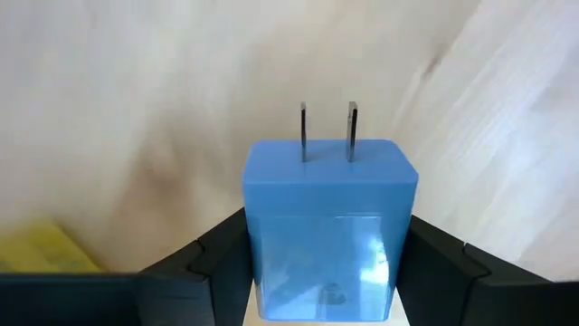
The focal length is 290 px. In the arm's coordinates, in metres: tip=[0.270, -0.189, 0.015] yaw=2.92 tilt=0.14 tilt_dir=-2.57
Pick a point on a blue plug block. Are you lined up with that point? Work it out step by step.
Blue plug block: at (327, 227)
Where the gripper would land: (319, 217)
Offset right in the picture ≈ -0.003 m
Offset up in the picture ≈ 0.010 m, after correcting for the viewing angle (in raw pixels, the point is below the landing spot)
Picture right, in the arm's axes = (cos(yaw), sin(yaw)) = (cos(2.92), sin(2.92)) = (-0.976, 0.220)
Picture up, in the arm's axes = (-sin(yaw), cos(yaw)) = (-0.220, -0.976)
Move = offset right × picture right + offset up × picture up = -0.003 × (-0.976, 0.220) + 0.010 × (-0.220, -0.976) = (0.001, -0.010) m
Goal = tip + move = (0.270, -0.189) + (0.001, -0.010) = (0.271, -0.199) m
Distance to move = √(0.001² + (-0.010)²) = 0.010 m
Lined up (within 0.02 m)? 0.010 < 0.02, so yes
